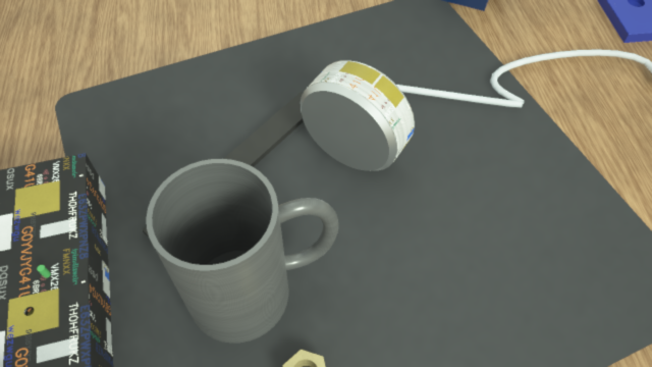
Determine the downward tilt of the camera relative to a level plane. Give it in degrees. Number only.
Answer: 55
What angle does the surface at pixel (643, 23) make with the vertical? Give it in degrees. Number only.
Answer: 90
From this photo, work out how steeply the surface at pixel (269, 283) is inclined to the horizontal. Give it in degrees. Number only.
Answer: 90
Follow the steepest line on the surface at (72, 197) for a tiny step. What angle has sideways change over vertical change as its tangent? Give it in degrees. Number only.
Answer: 90
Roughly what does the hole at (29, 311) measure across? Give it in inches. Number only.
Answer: 0.2
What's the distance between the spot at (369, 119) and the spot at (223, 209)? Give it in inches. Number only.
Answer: 4.6
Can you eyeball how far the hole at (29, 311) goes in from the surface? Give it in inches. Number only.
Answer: 0.2
